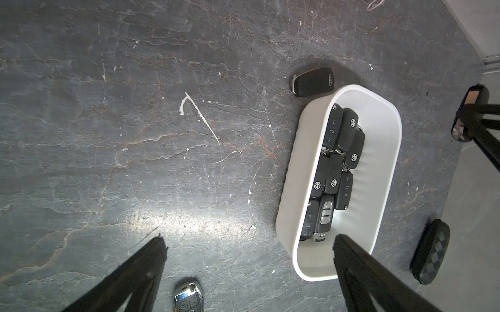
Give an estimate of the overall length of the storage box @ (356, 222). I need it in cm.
roughly 24.1 cm
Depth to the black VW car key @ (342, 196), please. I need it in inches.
roughly 11.9 in
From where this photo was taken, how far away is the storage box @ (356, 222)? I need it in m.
roughly 0.303 m
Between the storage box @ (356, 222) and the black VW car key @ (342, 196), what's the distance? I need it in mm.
roughly 50 mm
